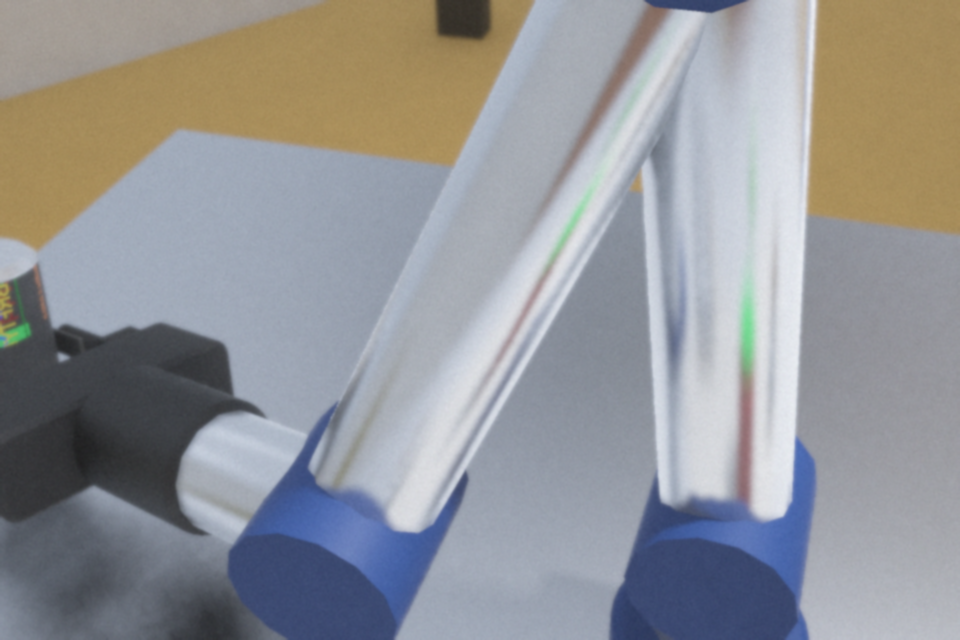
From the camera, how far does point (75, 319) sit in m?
0.699

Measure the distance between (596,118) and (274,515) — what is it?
6.75 inches

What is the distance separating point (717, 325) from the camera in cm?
33.0

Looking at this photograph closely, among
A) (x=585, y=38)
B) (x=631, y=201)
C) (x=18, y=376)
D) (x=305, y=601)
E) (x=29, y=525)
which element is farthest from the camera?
(x=631, y=201)

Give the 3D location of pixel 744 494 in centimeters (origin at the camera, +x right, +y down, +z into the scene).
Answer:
(9.4, 6.2, 37.3)

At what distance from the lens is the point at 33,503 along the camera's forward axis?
432 millimetres

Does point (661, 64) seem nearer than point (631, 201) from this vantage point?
Yes

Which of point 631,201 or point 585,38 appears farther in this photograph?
point 631,201

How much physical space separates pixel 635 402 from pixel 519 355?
302 millimetres

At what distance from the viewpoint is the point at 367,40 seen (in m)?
3.247

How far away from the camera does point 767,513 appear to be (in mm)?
382

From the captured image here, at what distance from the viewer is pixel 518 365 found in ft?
1.092

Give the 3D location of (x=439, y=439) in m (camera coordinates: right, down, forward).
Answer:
(-0.013, 0.038, 0.337)

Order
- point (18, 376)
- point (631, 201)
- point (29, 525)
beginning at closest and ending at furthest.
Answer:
1. point (18, 376)
2. point (29, 525)
3. point (631, 201)

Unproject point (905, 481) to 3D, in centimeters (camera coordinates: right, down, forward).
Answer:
(22.7, 8.6, 56.0)

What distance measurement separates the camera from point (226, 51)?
3217mm

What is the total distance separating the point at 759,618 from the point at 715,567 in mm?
29

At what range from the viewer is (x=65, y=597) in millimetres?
519

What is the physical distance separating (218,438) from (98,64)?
302.7 centimetres

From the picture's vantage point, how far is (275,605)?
370mm

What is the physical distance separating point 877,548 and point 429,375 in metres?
0.309

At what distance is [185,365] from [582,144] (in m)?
0.263

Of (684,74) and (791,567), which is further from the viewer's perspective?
(791,567)
